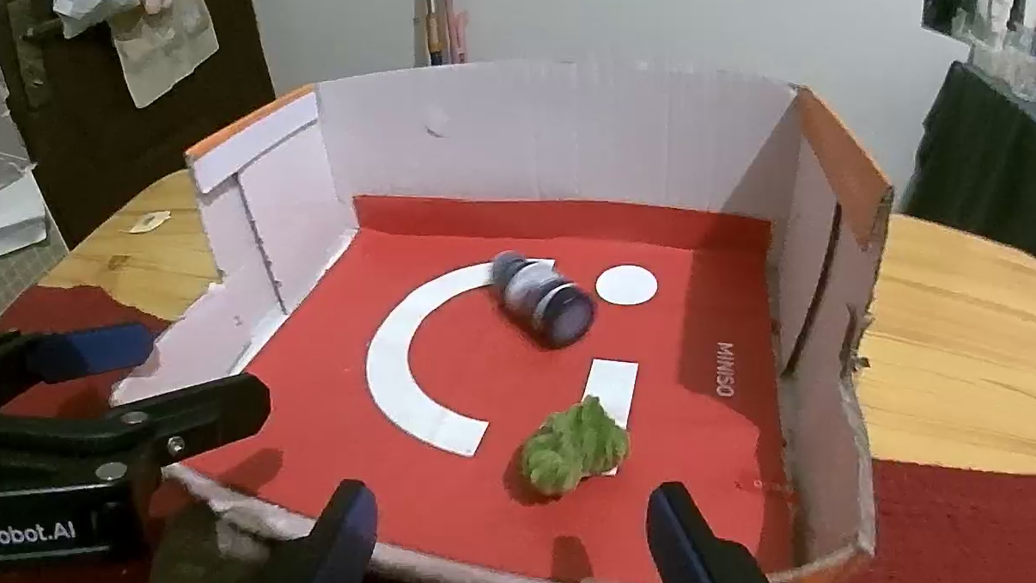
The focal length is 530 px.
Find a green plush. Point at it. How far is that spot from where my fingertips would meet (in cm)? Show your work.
Where the fingertips would meet: pixel (514, 501), depth ≈ 12.9 cm
Green plush: pixel (581, 441), depth ≈ 17.4 cm
Ahead = object depth − fingertip depth = 17.4 − 12.9 = 4.5 cm
Right of the fingertips ≈ 2.3 cm
Down from the fingertips ≈ -0.8 cm
Distance = √(ahead² + right² + down²) = √(4.5² + 2.3² + (-0.8)²) = 5.1 cm
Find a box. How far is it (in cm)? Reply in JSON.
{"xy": [362, 208], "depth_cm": 33.2}
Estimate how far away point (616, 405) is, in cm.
21.5
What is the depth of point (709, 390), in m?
0.21
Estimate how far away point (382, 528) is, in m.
0.18
